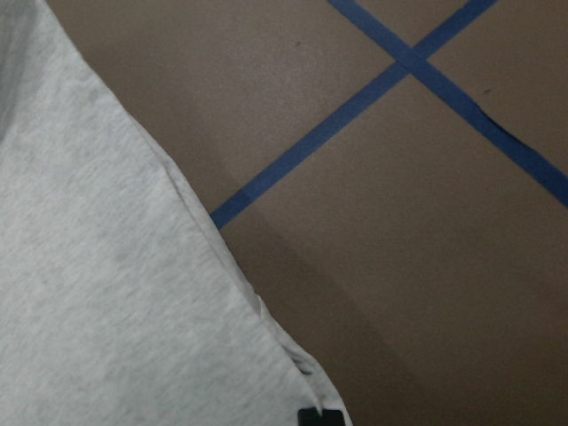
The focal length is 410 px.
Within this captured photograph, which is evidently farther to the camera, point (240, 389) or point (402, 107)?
point (402, 107)

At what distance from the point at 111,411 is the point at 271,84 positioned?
18.2 centimetres

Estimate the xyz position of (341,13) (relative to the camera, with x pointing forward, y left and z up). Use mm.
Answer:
(232, -32, 112)

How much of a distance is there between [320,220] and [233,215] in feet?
0.151

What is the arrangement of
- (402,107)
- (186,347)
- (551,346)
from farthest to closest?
(402,107) > (186,347) > (551,346)

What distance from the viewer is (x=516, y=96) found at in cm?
19.3

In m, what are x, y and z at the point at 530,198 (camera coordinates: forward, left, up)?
(0.179, -0.107, 0.006)

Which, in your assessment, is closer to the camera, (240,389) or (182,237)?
(240,389)

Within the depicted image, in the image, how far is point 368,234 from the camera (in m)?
0.192

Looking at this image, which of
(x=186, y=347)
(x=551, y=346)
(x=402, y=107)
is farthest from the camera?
(x=402, y=107)

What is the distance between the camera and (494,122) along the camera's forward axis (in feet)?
0.627

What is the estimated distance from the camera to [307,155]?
21.2 centimetres

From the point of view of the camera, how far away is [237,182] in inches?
8.57

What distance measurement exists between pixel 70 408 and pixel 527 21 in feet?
0.948

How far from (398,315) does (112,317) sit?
13.4cm

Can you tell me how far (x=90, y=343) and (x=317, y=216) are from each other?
0.411 feet

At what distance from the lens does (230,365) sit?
0.179 m

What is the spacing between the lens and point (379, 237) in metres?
0.190

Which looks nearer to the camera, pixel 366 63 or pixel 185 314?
pixel 185 314

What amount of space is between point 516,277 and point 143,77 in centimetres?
23.2

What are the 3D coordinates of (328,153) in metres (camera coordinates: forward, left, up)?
(0.209, -0.022, 0.030)

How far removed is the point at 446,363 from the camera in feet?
0.554

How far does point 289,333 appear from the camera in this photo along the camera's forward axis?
0.618 ft
